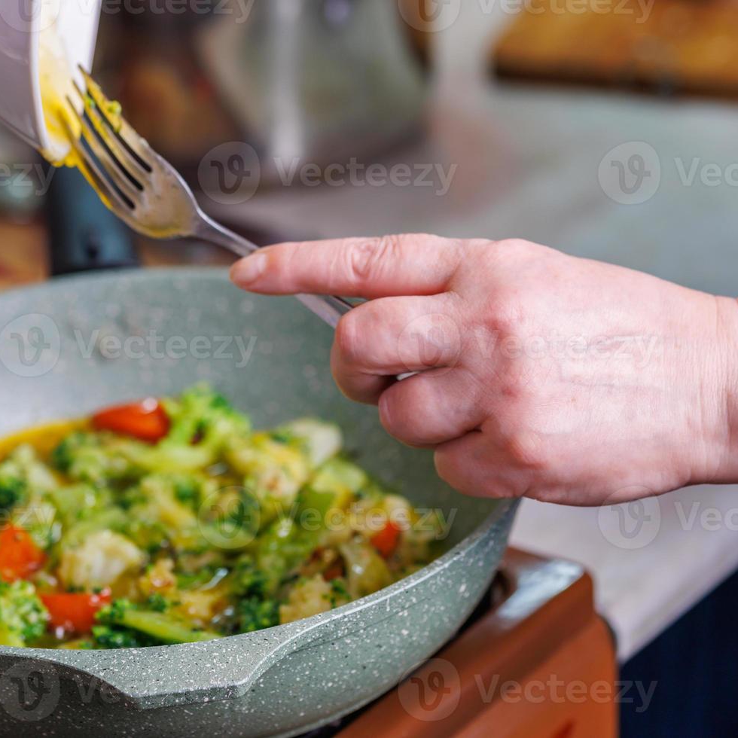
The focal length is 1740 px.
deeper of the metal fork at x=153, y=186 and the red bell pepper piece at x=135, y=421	red bell pepper piece
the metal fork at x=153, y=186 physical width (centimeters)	2.3
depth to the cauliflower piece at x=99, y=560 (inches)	23.0
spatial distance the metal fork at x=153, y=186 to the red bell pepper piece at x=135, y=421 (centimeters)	14.3
